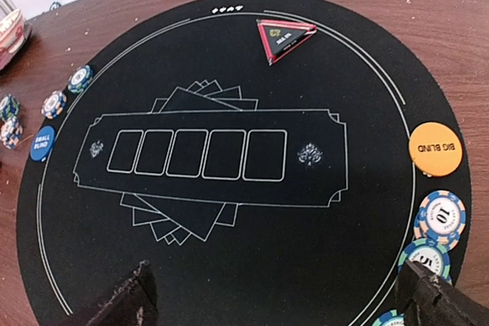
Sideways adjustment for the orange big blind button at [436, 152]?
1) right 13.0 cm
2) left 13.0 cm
1
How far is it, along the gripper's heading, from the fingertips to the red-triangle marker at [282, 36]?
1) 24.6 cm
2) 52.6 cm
1
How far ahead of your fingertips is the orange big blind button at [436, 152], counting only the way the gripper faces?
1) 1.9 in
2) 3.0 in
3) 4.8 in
3
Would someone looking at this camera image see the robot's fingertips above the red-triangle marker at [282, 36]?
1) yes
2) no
2
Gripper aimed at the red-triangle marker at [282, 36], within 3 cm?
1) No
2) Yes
1
